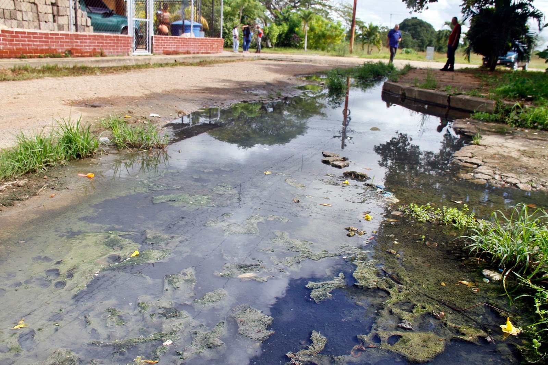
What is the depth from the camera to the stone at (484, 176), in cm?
459.8
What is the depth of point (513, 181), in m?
4.492
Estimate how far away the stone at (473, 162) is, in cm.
509.8
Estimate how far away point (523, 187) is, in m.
4.348
